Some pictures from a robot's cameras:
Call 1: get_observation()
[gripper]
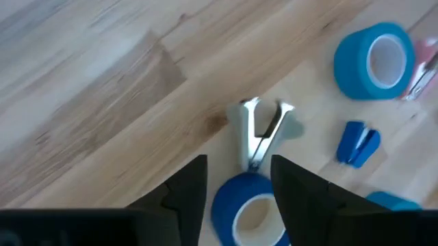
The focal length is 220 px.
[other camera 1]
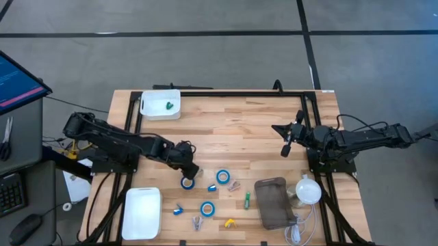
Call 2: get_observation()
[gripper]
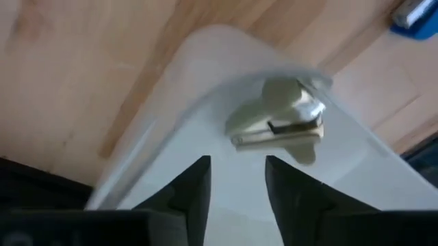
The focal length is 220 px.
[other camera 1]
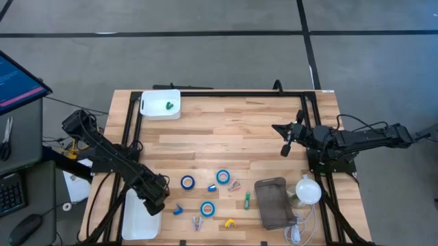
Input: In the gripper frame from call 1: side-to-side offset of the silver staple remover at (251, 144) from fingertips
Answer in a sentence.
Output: Centering the tool tip on the silver staple remover at (251, 144) calls for a sideways translation of 0.5in to the right.
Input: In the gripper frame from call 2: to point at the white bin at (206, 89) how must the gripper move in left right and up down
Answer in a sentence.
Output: Along its own axes, the gripper should go toward the white bin at (206, 89) by 0.7in to the left and 1.2in up.
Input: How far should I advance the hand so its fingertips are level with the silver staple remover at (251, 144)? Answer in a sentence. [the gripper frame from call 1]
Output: The approach depth from the fingertips to the silver staple remover at (251, 144) is about 1.8in.
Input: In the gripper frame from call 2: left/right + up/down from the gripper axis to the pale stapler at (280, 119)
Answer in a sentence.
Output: Depth aside, aligning with the pale stapler at (280, 119) needs a move of 0.9in to the right and 0.6in up.
